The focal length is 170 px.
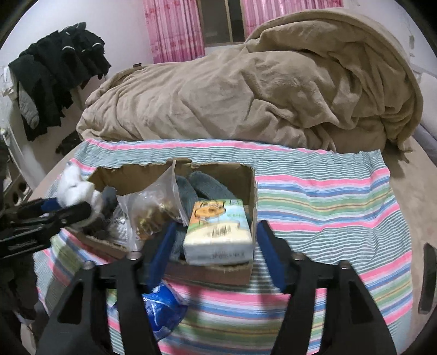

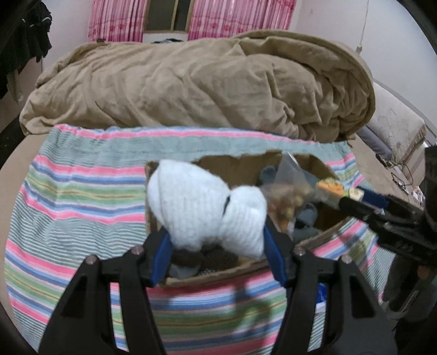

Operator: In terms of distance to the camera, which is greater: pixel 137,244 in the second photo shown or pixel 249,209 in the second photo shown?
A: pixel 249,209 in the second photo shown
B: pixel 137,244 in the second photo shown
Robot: B
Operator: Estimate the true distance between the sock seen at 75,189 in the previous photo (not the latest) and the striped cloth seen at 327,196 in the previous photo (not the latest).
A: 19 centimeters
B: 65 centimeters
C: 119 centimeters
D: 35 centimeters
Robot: D
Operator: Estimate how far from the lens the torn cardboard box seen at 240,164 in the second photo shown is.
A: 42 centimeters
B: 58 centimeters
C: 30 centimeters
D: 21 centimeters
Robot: D
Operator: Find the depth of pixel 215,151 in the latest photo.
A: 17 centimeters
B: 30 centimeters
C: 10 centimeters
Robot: B
